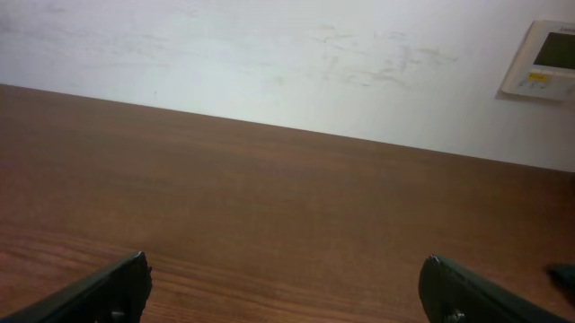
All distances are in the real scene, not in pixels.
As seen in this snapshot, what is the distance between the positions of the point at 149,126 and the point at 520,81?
27.28 inches

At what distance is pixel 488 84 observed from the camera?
539mm

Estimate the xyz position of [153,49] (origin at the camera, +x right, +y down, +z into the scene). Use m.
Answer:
(-0.264, -0.222, 0.580)

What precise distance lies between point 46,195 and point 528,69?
776 millimetres

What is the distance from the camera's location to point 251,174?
0.455 meters

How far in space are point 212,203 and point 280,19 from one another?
1.168ft

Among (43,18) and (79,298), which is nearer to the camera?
(79,298)

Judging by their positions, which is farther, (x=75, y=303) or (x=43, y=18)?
(x=43, y=18)

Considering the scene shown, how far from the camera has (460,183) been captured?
0.504 meters

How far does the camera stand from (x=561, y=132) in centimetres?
56.4

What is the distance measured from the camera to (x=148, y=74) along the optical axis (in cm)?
60.6

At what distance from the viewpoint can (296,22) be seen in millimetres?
529

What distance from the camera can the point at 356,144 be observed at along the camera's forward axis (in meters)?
0.593

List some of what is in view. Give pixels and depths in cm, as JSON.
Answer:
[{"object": "wall panel", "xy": [544, 58], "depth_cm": 50.2}]

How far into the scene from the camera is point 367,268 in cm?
31.9

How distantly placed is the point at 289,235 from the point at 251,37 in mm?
386

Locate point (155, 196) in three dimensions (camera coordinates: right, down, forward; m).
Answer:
(-0.170, 0.047, 0.383)

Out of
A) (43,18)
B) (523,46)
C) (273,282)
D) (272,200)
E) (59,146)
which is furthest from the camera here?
(43,18)
